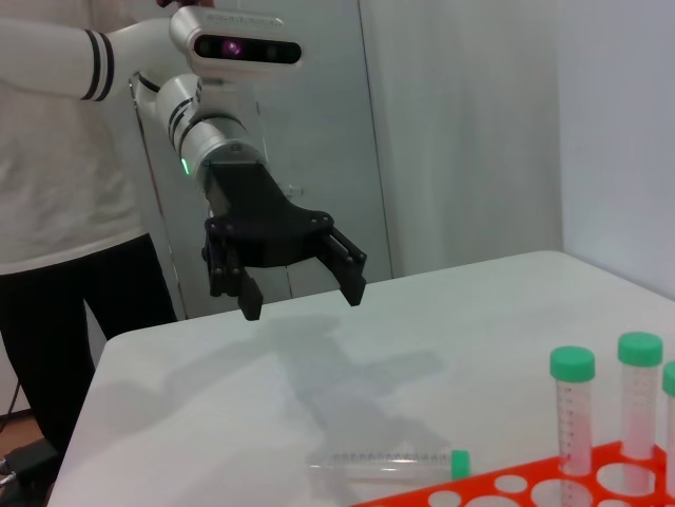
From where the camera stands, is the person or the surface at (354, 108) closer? person
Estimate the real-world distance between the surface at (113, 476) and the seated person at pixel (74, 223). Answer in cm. Not in the image.
